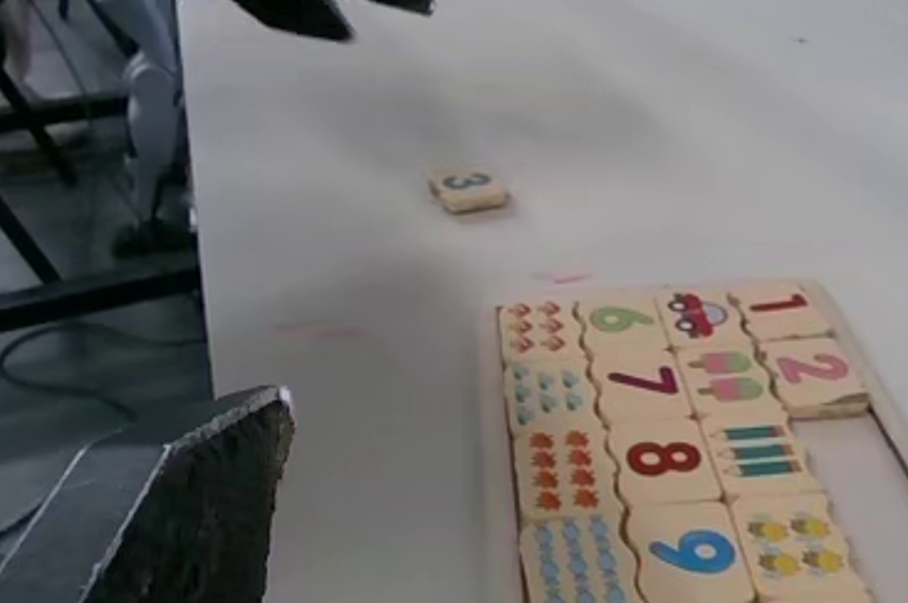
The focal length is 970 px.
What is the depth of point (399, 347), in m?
0.333
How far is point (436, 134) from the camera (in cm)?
48.5
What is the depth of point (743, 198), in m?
0.424
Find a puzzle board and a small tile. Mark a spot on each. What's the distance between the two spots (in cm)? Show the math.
Puzzle board: at (713, 495), depth ~ 26.5 cm
Small tile: at (691, 559), depth ~ 24.5 cm
Gap across the image ~ 1.6 cm
Depth gap = 26.5 - 24.5 = 2.0 cm
Distance = sqrt(gap across the image**2 + depth gap**2) = sqrt(1.6**2 + 2.0**2) = 2.6 cm
